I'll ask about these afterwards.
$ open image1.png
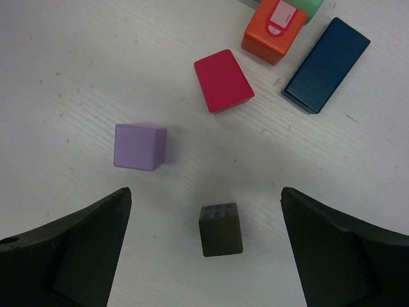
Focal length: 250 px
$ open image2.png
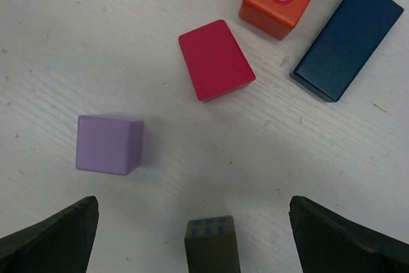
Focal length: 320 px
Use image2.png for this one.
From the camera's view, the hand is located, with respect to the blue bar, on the left.
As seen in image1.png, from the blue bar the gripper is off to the left.
